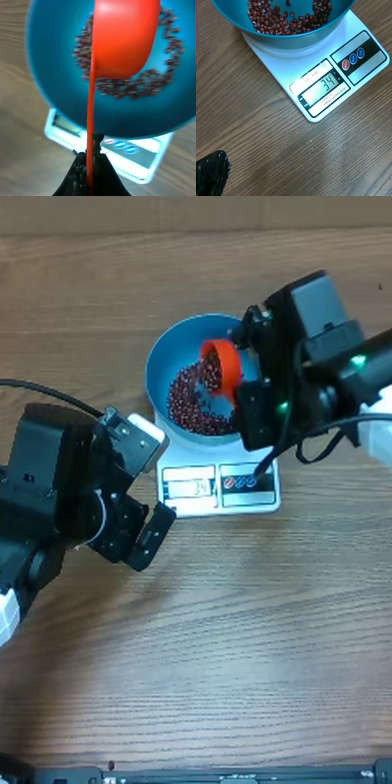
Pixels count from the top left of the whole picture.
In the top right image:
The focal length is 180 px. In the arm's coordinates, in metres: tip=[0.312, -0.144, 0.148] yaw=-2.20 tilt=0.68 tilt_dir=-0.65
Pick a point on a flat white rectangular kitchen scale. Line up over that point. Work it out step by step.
Flat white rectangular kitchen scale: at (277, 64)
Going straight down, the gripper lands at: (312, 147)
Offset right in the picture ≈ -0.051 m
Offset up in the picture ≈ 0.111 m
Picture right, in the arm's axes = (cos(yaw), sin(yaw)) = (cos(-2.20), sin(-2.20)) = (-0.589, -0.808)
Picture up, in the arm's axes = (-sin(yaw), cos(yaw)) = (0.808, -0.589)
Move = offset right * picture right + offset up * picture up = -0.051 * (-0.589, -0.808) + 0.111 * (0.808, -0.589) = (0.120, -0.024) m
New position = tip + move = (0.312, -0.144) + (0.120, -0.024) = (0.432, -0.168) m
Length of the move = sqrt(0.120^2 + (-0.024)^2) = 0.122 m
Lined up before moving (within 0.02 m)? 0.122 >= 0.02, so no
